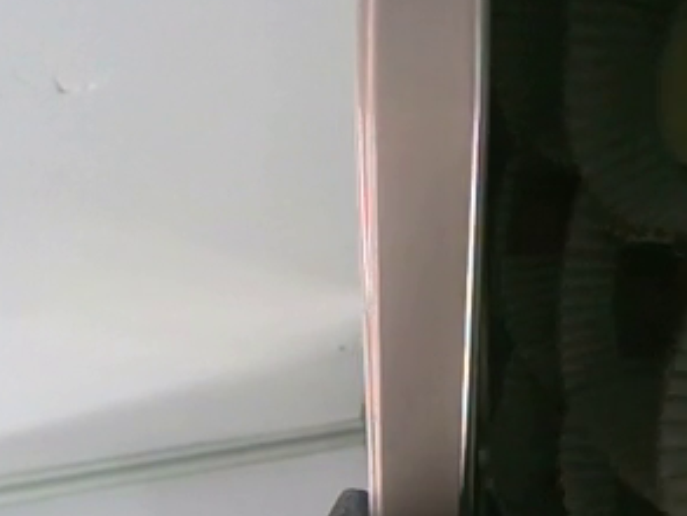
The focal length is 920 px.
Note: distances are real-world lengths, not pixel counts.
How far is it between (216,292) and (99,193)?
0.171 meters

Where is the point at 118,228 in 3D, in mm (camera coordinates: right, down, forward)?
(-120, -14, 521)

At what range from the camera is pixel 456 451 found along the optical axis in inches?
4.50

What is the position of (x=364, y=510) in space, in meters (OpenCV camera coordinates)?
(0.003, 0.035, 0.126)

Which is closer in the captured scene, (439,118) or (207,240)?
(439,118)

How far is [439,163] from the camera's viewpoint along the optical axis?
111 mm

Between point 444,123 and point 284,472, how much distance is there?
3.425 ft

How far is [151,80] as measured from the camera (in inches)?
15.66

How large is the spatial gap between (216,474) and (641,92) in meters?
0.990

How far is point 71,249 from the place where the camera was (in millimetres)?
538

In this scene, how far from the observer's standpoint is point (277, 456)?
44.13 inches

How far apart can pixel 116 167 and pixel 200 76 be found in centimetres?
8.4

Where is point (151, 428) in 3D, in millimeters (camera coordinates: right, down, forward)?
(-201, 181, 985)

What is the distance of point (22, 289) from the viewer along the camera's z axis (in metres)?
0.581

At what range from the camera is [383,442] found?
11.5 cm

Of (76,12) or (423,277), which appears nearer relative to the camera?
(423,277)

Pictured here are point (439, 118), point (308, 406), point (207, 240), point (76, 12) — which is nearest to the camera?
point (439, 118)

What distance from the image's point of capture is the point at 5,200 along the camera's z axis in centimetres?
47.5

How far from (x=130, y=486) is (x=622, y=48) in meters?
1.011

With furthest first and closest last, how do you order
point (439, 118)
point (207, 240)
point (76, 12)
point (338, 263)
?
1. point (338, 263)
2. point (207, 240)
3. point (76, 12)
4. point (439, 118)

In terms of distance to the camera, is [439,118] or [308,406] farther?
[308,406]

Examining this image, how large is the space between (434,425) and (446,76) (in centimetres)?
4.2

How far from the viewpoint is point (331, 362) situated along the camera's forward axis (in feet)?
2.831
